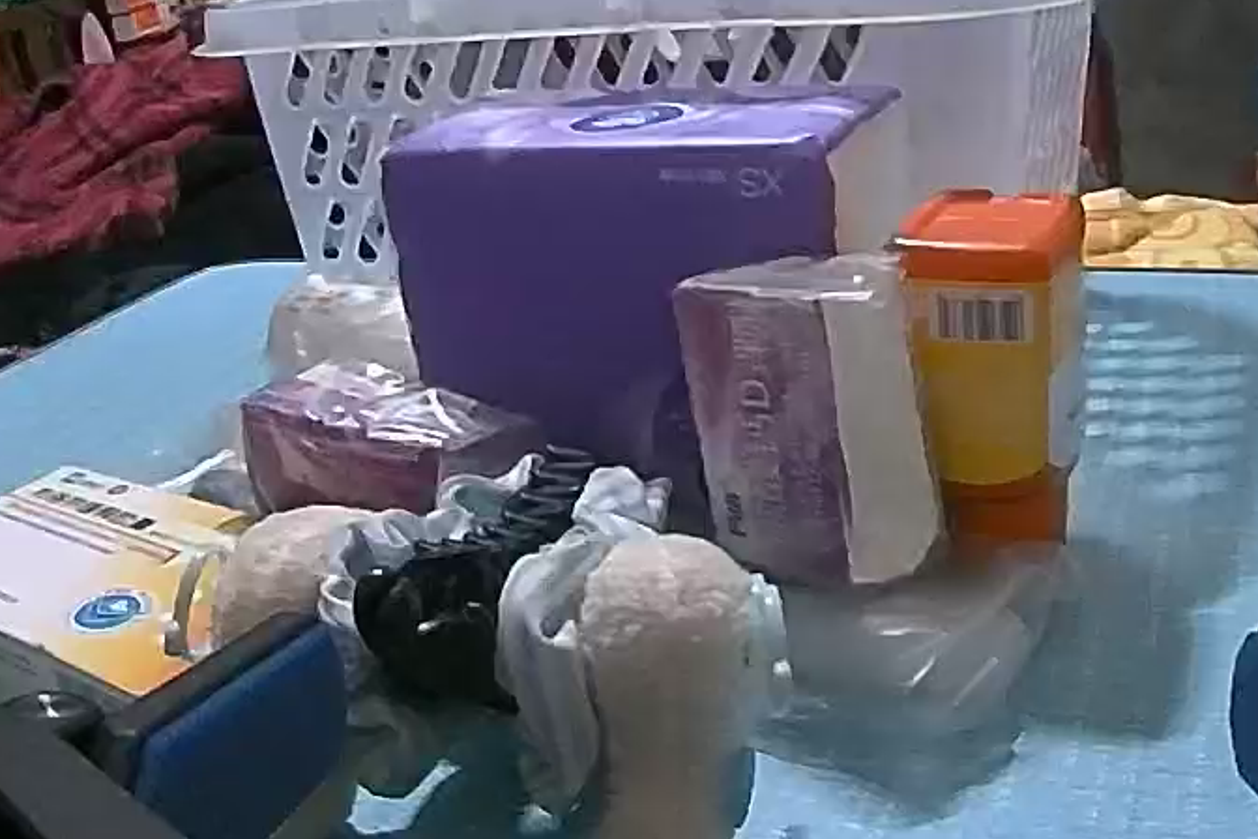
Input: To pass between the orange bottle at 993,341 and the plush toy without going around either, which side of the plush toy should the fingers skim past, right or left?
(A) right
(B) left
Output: A
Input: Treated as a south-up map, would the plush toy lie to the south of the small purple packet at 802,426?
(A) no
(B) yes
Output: A
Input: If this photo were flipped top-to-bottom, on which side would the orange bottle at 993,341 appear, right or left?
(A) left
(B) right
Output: B
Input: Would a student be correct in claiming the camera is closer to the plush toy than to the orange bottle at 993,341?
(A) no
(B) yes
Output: B
